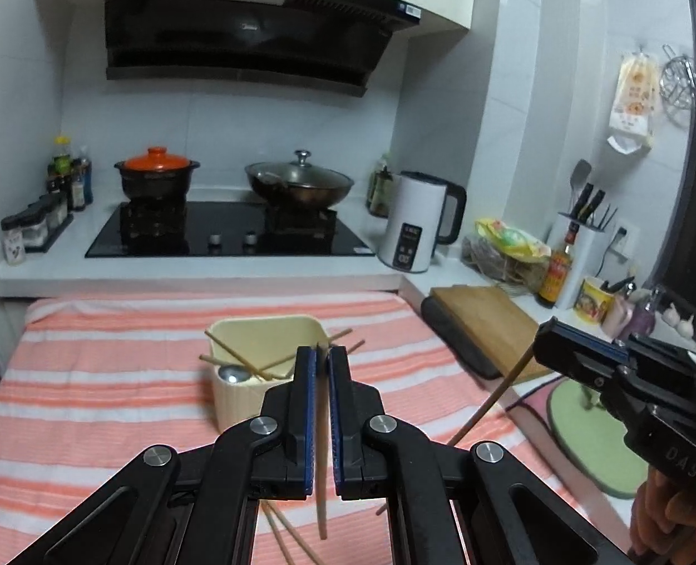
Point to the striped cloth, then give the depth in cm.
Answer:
(98,401), 39.3 cm

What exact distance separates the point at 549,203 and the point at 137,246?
1.130 m

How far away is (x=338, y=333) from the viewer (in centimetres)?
69.2

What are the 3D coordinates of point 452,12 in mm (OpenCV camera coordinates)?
(333, -794, 755)

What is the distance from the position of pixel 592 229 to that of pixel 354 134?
908 millimetres

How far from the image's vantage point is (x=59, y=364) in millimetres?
418

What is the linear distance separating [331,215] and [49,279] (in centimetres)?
77.8

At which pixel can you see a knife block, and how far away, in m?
(583, 246), 0.775 m

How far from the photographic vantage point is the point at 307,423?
86 mm

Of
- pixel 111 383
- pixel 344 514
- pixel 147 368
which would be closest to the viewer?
pixel 344 514

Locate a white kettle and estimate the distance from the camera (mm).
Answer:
(418, 221), 820 mm

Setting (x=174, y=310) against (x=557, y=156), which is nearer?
(x=174, y=310)

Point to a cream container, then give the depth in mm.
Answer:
(238, 395), 370 mm

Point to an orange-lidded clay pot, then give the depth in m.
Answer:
(156, 174), 0.735 m

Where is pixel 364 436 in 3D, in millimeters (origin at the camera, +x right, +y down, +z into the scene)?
(5, 39, 80)

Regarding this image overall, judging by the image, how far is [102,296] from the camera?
571 mm

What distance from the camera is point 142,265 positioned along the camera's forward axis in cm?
65.8

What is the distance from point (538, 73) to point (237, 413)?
46.18 inches

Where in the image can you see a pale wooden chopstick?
[322, 513]

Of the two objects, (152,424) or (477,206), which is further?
(477,206)

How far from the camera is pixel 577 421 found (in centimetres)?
44.8

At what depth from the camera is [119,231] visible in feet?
2.502

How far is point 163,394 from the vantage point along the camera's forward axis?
449mm
